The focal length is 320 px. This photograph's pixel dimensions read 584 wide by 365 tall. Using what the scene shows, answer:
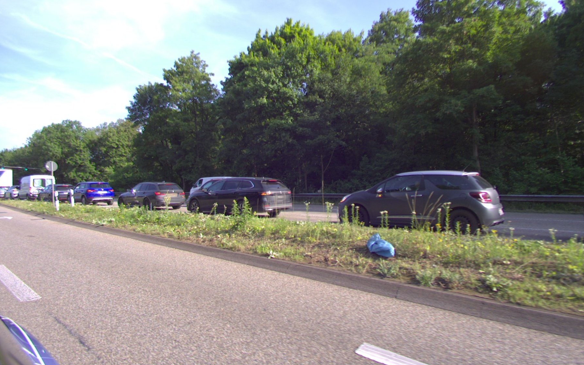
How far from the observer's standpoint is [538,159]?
1854cm

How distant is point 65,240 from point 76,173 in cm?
6404

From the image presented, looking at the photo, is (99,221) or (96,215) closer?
(99,221)

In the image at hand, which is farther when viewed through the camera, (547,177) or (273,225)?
(547,177)

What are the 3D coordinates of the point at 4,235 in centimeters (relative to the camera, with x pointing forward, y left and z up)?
(1067, 955, -171)

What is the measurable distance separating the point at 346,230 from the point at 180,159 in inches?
1401

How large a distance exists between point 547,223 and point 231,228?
9171 millimetres

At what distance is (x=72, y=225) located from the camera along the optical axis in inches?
517

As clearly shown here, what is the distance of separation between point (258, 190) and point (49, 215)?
12.8 m

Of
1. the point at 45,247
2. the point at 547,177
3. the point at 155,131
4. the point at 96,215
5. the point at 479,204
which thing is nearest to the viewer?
the point at 479,204

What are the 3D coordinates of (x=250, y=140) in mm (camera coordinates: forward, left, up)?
(27733, 3566, 3537)

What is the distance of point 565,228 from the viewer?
8.41 metres

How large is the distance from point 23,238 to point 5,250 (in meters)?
2.40

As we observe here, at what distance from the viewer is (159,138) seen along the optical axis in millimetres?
38011

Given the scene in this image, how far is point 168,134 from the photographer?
130 feet

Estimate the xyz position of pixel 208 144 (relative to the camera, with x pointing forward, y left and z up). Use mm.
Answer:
(36247, 9376, 4132)

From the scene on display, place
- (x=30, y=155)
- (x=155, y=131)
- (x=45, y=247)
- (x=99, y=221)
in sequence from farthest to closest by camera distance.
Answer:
1. (x=30, y=155)
2. (x=155, y=131)
3. (x=99, y=221)
4. (x=45, y=247)

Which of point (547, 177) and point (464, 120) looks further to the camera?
point (464, 120)

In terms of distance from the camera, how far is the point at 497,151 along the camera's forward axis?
2069cm

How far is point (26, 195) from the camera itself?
30.4m

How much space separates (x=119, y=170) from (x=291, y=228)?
183 ft

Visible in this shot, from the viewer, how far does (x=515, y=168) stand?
1967 cm

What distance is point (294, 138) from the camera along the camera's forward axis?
25.4 metres
